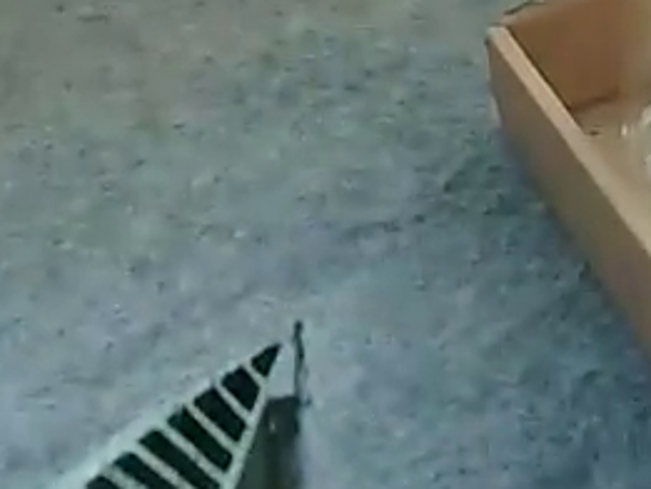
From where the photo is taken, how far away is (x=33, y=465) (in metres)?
0.284

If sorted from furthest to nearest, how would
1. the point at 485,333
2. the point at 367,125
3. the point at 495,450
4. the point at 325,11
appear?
the point at 325,11 > the point at 367,125 > the point at 485,333 > the point at 495,450

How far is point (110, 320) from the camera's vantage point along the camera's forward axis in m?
0.312

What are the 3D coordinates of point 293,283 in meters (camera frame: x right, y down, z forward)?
(-0.009, 0.011, 0.309)

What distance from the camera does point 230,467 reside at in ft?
0.357

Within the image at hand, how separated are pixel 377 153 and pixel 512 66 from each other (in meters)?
0.059

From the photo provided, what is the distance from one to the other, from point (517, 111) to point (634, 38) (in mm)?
36

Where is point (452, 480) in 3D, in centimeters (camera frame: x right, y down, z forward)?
(2.9, 5.4, 26.2)

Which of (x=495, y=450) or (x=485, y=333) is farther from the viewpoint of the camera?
(x=485, y=333)

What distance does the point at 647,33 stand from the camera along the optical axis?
28.8 cm

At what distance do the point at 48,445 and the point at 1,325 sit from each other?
4.6 cm

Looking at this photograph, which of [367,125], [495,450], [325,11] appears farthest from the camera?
[325,11]

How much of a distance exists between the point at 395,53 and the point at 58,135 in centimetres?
11.4

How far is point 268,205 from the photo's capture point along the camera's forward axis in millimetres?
331

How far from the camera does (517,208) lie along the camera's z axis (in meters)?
0.313

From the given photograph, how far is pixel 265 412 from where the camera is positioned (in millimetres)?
118

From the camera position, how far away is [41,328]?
0.314m

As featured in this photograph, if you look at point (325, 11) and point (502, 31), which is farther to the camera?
point (325, 11)

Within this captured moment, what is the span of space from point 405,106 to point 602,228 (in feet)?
0.328

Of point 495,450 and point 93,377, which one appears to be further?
point 93,377

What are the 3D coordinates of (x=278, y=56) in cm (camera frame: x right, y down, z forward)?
(-1.6, -6.4, 37.8)

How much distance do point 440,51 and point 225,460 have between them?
272 millimetres

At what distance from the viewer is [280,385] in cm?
12.2
